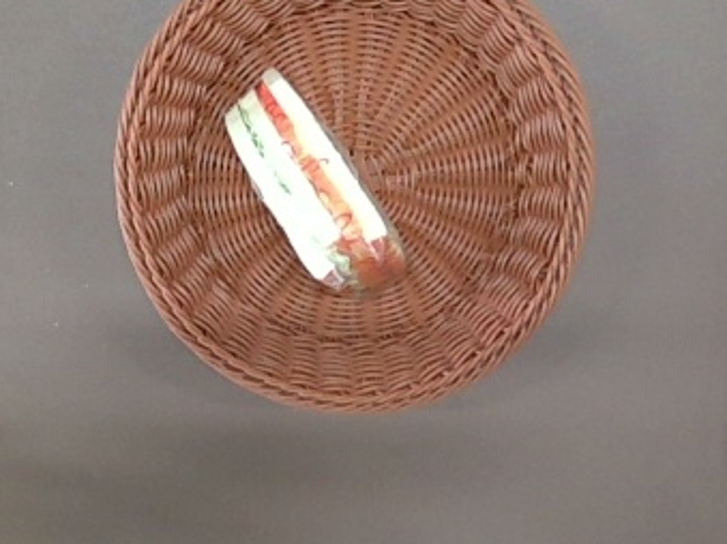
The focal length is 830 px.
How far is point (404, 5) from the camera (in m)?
0.52
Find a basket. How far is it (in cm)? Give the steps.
Position in the image: (522, 262)
Opposite edges: (121, 122), (588, 215)
Size in pixels = sqrt((588 - 121)**2 + (215 - 122)**2) = 476 px
Real size ~ 29.1 cm
Depth = focal length * real size / size in pixels = 830 * 29.1 / 476 = 50.7 cm
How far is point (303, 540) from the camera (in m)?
0.63
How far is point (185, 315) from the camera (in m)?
0.53
